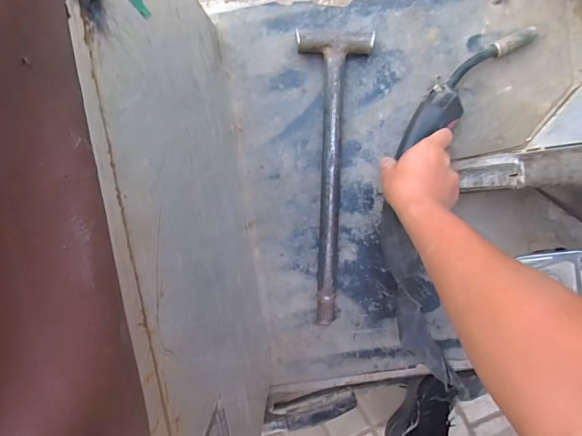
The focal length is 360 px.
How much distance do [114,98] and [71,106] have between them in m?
0.055

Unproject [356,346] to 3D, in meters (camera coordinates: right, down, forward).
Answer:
(0.096, 0.188, 0.530)

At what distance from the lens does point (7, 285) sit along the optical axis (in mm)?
110

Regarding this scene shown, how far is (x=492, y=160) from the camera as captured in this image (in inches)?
17.53

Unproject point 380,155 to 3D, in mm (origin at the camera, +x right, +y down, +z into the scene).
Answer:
(122, -86, 496)

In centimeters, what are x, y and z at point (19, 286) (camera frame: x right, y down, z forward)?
(-8.5, 2.2, 11.4)

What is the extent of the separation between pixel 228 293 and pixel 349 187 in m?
0.240

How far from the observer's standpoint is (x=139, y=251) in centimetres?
19.0

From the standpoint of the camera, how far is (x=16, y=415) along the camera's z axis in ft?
0.360

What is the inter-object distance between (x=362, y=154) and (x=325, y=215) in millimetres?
99

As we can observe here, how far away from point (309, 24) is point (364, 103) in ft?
0.415

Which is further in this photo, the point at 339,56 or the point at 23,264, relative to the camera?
the point at 339,56

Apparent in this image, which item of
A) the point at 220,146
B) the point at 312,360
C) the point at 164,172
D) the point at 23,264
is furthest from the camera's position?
the point at 312,360

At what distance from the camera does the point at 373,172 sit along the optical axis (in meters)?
0.498

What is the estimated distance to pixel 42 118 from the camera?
125 millimetres

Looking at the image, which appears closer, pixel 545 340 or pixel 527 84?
pixel 545 340

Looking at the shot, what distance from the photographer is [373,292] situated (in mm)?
519

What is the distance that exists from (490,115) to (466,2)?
0.485 feet

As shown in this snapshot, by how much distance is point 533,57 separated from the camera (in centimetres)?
46.7

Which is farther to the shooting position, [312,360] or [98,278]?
[312,360]

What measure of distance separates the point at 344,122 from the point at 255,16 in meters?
0.181

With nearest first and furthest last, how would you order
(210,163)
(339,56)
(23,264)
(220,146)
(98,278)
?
(23,264), (98,278), (210,163), (220,146), (339,56)

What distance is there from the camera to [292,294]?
1.721 feet
